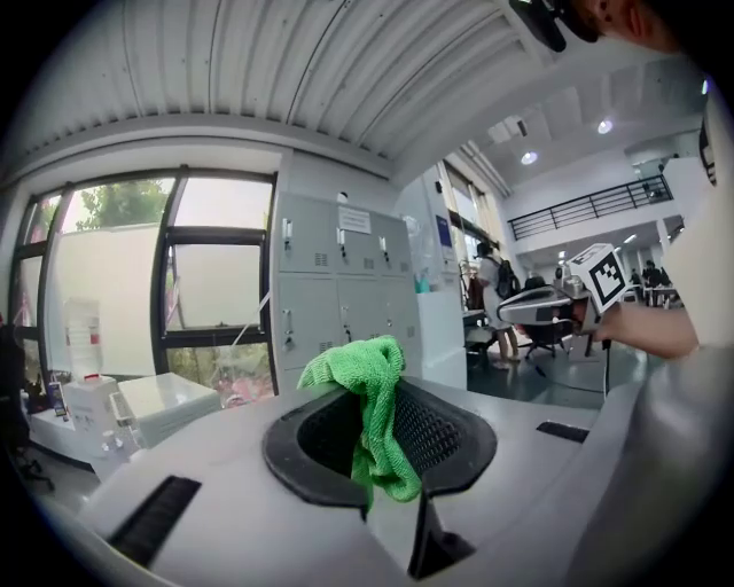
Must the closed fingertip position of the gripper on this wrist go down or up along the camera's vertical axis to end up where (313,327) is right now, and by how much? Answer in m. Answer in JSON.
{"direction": "down", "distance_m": 0.115}

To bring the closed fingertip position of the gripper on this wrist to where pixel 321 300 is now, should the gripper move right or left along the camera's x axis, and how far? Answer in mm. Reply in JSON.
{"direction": "left", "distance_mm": 260}

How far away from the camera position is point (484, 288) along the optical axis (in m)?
1.975

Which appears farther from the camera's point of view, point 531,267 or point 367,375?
point 531,267

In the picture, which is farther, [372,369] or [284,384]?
[284,384]

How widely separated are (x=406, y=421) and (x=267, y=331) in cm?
150.9

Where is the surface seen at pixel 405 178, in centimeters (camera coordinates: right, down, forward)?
(39.6, -134.0, 177.6)

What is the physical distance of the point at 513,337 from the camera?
1893mm

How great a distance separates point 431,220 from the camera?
7.361 feet

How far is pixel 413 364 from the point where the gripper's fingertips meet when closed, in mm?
1179

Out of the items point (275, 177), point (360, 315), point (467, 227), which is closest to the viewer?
point (360, 315)

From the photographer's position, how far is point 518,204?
443.0 centimetres

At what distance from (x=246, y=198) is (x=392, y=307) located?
1.681 metres

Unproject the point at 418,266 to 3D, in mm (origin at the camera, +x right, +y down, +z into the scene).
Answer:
(366, -210, 1318)

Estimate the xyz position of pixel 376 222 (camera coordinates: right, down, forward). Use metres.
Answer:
(0.037, -0.476, 1.119)

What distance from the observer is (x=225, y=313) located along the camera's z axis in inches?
46.79

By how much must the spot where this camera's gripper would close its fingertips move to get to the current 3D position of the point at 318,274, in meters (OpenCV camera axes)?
(-0.280, -0.149, 0.751)

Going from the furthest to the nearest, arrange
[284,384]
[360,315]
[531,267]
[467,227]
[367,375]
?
[531,267] > [467,227] > [360,315] > [284,384] > [367,375]

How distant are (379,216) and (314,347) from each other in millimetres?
935

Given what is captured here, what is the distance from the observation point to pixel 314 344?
813mm

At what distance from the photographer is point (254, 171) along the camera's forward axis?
1.319m

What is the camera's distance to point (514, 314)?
0.218 metres

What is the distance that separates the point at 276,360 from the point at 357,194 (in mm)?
1620

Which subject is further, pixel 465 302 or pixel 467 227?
pixel 467 227

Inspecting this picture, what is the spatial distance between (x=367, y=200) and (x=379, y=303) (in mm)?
1205

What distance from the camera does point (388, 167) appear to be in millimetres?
1744

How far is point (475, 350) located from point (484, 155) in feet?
16.612
